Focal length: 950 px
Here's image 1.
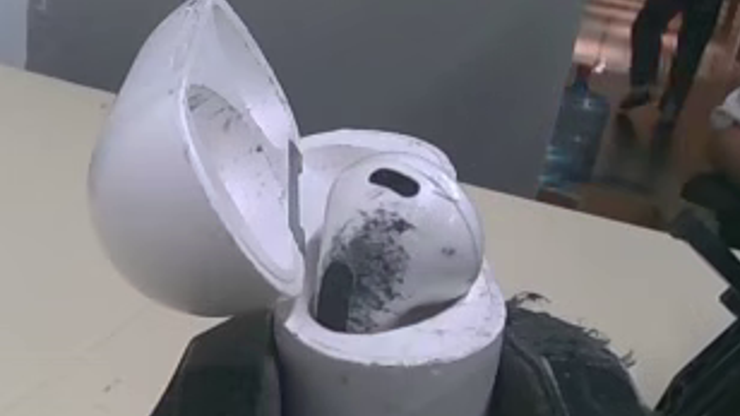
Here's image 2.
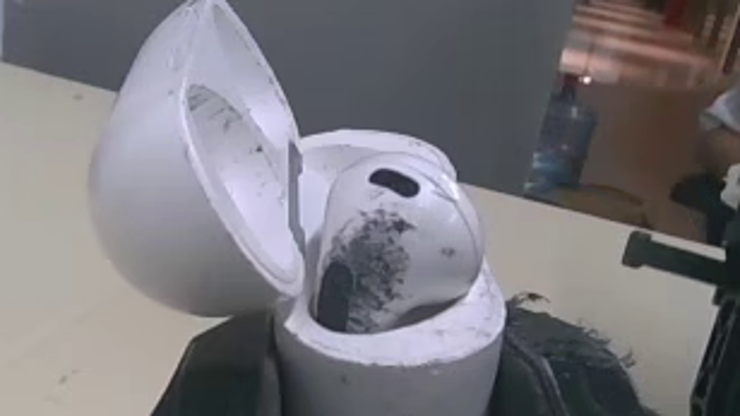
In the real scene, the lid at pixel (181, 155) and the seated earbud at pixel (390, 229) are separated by 1.9 centimetres, point to point.
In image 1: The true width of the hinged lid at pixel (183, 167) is 1.9 centimetres.
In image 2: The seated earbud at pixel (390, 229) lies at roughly 8.1 centimetres from the camera.
